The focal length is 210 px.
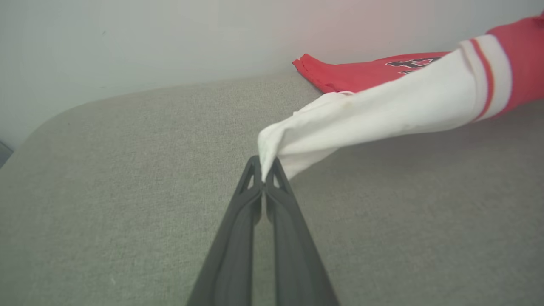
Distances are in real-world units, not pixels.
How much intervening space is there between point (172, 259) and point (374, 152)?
19.4 cm

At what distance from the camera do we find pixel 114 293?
0.132 m

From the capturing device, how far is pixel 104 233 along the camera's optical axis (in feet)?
0.525

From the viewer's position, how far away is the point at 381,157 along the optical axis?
0.194 meters

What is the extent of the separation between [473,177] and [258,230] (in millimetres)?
195

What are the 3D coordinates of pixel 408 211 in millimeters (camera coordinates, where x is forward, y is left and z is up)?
(159, -108, -51)

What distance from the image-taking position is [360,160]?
19.3 cm

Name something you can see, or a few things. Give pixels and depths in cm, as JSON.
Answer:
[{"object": "pale wall", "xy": [127, 38], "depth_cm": 38.6}]

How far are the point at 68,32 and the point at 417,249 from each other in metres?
0.595

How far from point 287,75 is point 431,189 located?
0.242 m

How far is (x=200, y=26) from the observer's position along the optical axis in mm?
393

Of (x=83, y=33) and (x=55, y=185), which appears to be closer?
(x=55, y=185)

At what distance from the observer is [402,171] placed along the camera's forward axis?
0.183 meters

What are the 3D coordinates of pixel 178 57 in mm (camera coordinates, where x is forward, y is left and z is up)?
(427, 190, 185)

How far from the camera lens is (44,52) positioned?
374 millimetres

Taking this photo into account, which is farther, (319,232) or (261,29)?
(261,29)

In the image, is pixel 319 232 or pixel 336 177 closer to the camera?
pixel 319 232

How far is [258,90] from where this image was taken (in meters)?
0.295
